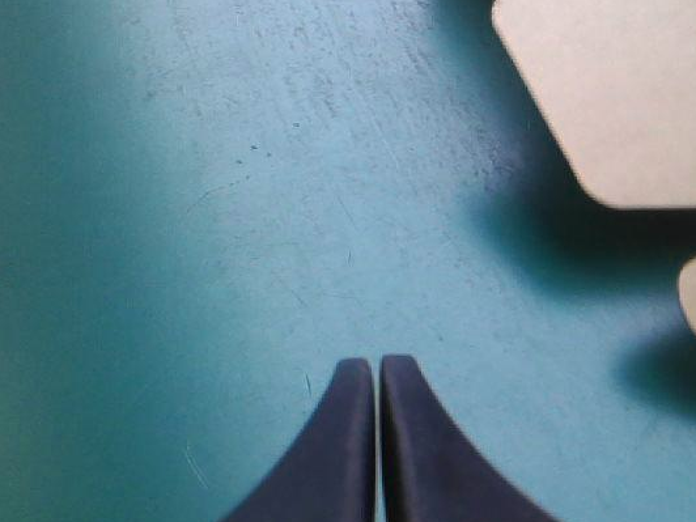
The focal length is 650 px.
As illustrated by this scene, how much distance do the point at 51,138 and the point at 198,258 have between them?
0.413 feet

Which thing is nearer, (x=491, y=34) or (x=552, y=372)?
(x=552, y=372)

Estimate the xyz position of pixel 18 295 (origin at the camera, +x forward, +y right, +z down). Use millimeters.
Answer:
(316, -156, 16)

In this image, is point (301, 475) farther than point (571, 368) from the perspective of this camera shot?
No

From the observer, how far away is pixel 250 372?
0.293 metres

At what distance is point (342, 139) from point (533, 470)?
205 mm

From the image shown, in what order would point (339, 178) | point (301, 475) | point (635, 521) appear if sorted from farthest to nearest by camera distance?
1. point (339, 178)
2. point (635, 521)
3. point (301, 475)

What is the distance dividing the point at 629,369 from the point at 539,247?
7.3cm

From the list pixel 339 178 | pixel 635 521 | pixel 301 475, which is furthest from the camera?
pixel 339 178

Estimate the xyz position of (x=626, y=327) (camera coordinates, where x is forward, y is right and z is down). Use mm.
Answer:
(304, 131, 31)

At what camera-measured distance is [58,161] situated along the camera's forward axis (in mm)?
365

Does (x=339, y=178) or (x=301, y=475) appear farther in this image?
(x=339, y=178)

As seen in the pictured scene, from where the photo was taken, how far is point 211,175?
1.177 feet

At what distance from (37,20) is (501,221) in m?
0.336

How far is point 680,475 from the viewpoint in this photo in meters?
0.267

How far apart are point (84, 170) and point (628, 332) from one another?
29.4cm

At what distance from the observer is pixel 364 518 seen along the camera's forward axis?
0.074m

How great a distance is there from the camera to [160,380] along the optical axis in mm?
292

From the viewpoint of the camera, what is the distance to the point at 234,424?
0.280 meters

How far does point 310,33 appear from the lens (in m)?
0.430

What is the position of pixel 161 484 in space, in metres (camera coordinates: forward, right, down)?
(0.267, -0.074, 0.089)

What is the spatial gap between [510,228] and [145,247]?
18.8 cm

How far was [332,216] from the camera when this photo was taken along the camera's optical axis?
34.2 centimetres
